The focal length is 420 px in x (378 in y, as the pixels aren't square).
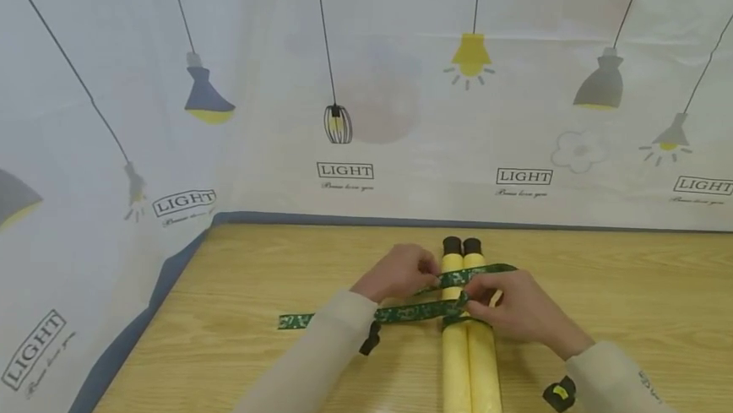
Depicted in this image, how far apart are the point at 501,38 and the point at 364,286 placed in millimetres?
392

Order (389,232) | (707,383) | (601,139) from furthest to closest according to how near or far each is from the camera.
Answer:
(389,232) → (601,139) → (707,383)

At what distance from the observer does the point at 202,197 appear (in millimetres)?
716

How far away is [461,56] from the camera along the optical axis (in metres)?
0.561

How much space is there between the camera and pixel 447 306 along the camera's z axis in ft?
1.800

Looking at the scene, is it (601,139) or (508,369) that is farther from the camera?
(601,139)

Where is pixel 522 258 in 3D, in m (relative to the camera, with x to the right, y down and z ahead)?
(0.255, 0.095, 0.666)

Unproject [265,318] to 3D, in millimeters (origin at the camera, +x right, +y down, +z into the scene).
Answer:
(-147, 186, 656)

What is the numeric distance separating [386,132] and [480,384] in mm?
417

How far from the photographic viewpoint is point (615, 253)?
659 millimetres

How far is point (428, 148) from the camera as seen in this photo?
2.194 feet

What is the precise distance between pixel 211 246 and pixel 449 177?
432mm

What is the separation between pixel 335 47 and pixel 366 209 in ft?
1.004

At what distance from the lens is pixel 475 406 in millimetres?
471

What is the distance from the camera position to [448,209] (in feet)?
2.423

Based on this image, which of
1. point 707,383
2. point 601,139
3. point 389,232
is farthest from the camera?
point 389,232

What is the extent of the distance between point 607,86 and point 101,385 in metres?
0.804

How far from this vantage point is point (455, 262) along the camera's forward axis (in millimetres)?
652

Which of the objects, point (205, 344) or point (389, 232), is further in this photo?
point (389, 232)

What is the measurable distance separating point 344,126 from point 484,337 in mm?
397

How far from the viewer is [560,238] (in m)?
0.705

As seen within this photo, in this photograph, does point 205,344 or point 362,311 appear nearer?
point 362,311

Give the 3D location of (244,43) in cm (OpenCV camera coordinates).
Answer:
(-15.2, -23.0, 57.7)
